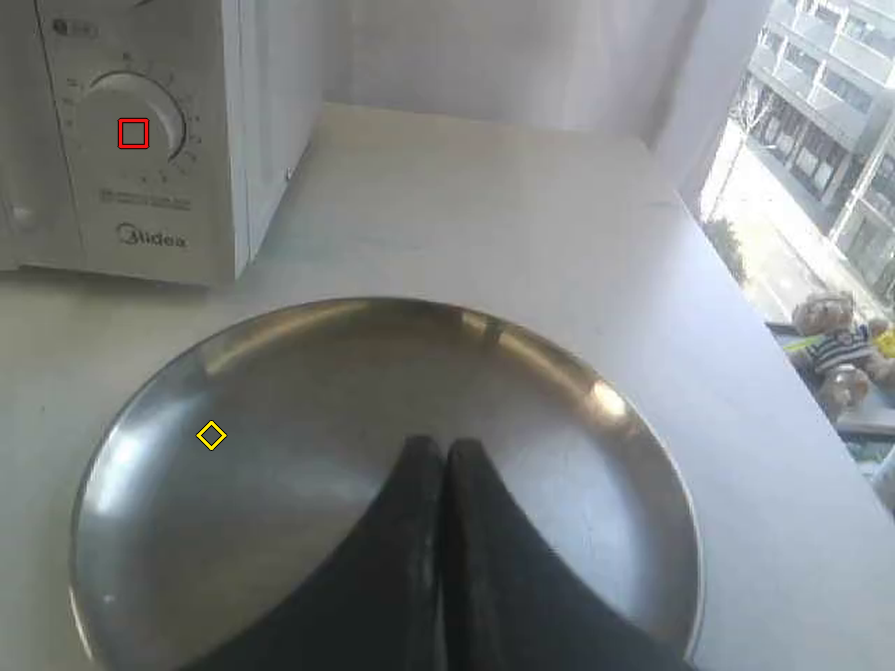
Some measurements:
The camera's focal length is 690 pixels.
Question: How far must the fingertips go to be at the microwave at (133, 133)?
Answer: About 27.9 centimetres

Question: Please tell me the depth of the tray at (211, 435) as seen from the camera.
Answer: About 32.4 centimetres

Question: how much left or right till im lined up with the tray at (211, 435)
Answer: Left: 10.7 centimetres

